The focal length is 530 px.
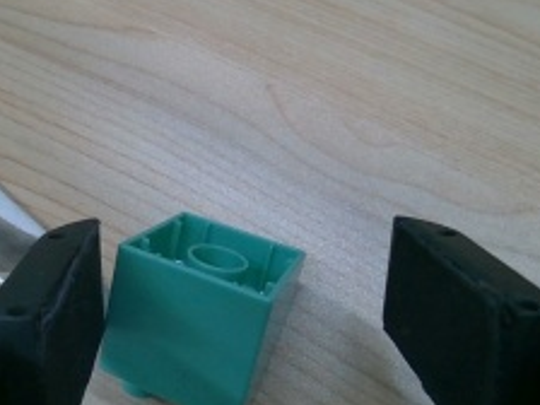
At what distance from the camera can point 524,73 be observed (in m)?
0.156

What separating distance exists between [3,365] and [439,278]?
2.49 inches

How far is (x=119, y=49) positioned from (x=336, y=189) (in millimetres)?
85

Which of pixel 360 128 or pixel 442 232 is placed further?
pixel 360 128

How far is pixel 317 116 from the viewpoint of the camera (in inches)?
5.92

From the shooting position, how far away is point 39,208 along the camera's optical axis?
13.8cm

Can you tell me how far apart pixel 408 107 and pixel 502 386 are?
9.5cm

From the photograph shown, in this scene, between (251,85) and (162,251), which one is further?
(251,85)

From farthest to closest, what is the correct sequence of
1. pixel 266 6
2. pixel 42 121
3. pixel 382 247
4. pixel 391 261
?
pixel 266 6
pixel 42 121
pixel 382 247
pixel 391 261

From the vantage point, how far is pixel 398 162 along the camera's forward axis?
142 mm

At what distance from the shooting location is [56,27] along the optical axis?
17.3 centimetres

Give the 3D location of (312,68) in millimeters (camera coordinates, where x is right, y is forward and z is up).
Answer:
(12, 160, 40)

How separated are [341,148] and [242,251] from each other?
5.8 cm

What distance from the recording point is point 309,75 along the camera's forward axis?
158 mm

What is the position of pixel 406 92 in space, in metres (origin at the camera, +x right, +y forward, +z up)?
(0.037, 0.154, 0.031)

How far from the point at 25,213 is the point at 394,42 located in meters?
0.118

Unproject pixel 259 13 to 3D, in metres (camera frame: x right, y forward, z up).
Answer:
(-0.004, 0.172, 0.061)

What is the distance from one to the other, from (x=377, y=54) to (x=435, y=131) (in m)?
0.031

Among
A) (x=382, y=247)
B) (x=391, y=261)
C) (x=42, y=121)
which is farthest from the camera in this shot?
(x=42, y=121)

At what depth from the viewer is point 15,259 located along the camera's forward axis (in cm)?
12.6

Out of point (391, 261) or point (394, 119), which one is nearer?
point (391, 261)

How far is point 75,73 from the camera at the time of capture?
162 mm

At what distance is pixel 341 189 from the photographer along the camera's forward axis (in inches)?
5.47
